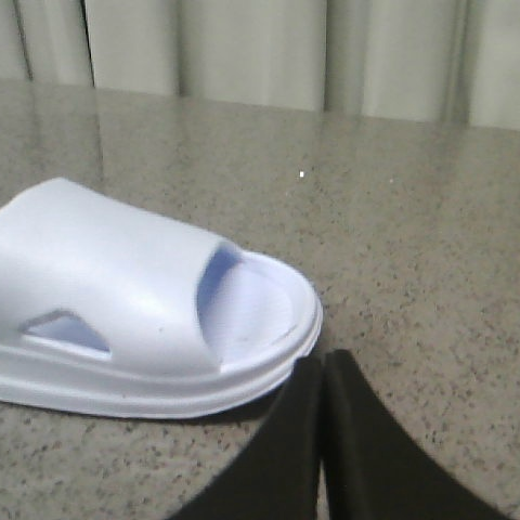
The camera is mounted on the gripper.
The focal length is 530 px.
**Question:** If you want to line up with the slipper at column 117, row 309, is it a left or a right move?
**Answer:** The slipper at column 117, row 309 is positioned to the gripper's left.

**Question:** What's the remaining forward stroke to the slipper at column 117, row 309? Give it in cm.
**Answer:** Depth-wise, along the approach, the slipper at column 117, row 309 lies in front of the fingers by 6.9 centimeters.

